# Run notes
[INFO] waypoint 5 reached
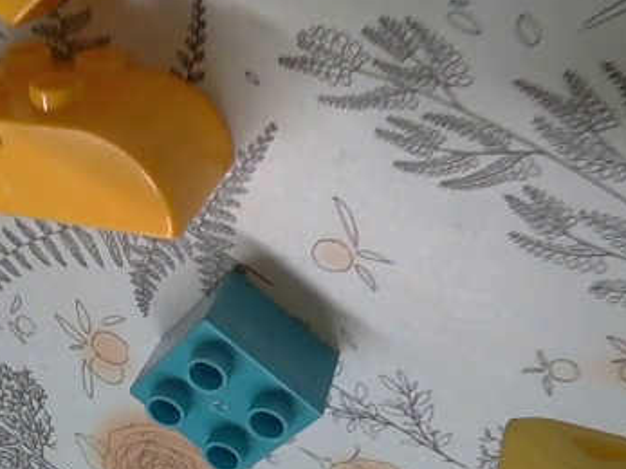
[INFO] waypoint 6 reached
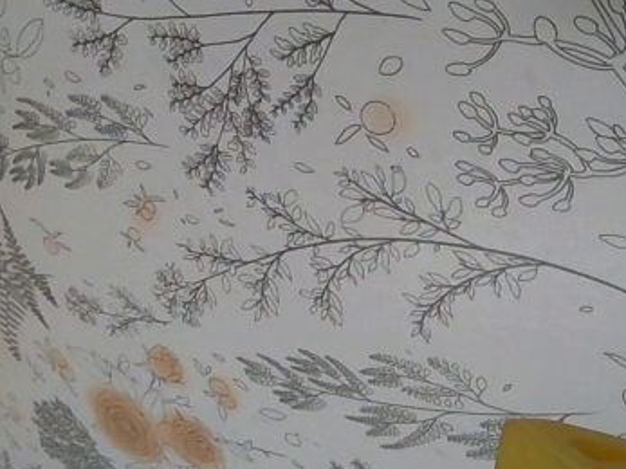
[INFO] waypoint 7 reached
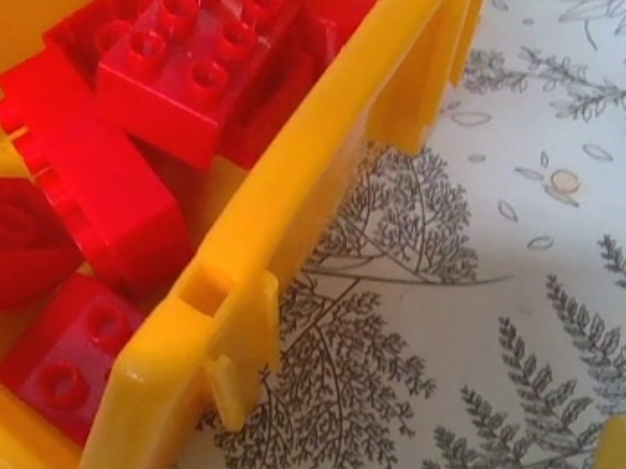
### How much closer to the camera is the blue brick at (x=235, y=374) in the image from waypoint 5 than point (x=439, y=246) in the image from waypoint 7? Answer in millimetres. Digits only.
51

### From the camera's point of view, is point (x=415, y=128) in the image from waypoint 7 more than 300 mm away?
No.

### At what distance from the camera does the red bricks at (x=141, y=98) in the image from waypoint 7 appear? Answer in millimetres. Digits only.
157

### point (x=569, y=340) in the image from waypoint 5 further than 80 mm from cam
Yes.

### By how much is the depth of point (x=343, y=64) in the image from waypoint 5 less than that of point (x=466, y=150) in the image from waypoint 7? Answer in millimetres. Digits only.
82

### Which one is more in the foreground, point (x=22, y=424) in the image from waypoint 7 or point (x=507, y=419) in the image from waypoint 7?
point (x=22, y=424) in the image from waypoint 7

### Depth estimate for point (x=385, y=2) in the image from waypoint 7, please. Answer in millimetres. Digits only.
132

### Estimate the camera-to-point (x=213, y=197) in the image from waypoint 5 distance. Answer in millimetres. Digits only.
148

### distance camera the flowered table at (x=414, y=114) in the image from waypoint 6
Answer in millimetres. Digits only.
167

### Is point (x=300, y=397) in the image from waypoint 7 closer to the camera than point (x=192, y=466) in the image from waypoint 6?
Yes.

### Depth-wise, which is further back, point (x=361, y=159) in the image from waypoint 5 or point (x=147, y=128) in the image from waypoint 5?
point (x=361, y=159) in the image from waypoint 5

